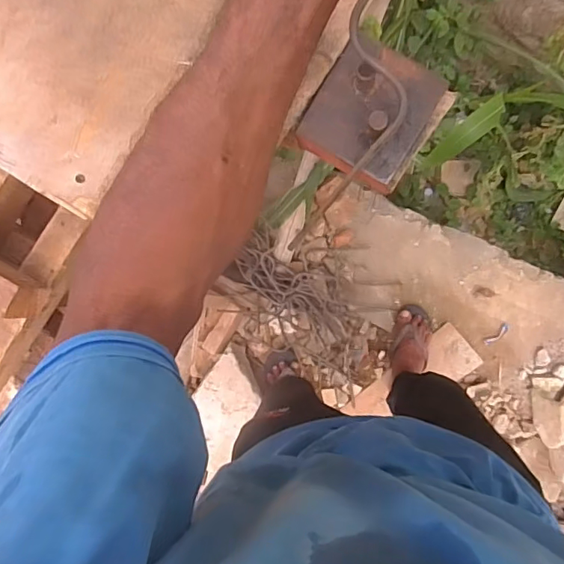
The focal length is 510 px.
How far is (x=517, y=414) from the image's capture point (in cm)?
136.4

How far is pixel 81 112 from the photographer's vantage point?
1.442 ft

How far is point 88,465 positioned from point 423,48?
61.70 inches

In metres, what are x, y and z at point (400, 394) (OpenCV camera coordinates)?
(0.260, 0.245, 1.101)

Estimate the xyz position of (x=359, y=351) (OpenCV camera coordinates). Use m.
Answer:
(0.221, 0.197, 1.428)

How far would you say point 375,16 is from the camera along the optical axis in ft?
3.101

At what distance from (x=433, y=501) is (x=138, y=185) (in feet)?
0.816

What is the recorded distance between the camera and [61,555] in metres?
0.183

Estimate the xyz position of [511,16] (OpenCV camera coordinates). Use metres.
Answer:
(0.642, -0.742, 1.384)

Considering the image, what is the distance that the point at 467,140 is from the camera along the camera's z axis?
1.038 m

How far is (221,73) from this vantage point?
0.260m

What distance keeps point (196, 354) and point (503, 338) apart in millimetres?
844

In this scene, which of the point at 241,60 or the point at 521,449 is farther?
the point at 521,449

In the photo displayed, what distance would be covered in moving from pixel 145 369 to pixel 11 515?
0.080 meters

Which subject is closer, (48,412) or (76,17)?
(48,412)

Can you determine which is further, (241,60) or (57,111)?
(57,111)

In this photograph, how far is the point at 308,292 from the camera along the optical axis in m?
1.314

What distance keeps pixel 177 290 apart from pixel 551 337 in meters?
1.322

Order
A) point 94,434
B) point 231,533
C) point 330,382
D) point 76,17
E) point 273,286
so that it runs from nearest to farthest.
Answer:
1. point 94,434
2. point 231,533
3. point 76,17
4. point 273,286
5. point 330,382

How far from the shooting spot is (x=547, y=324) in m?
1.352

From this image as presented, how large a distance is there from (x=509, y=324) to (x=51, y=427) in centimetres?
134.0

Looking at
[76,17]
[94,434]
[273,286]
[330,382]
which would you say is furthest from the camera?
[330,382]

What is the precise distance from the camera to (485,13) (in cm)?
140.9
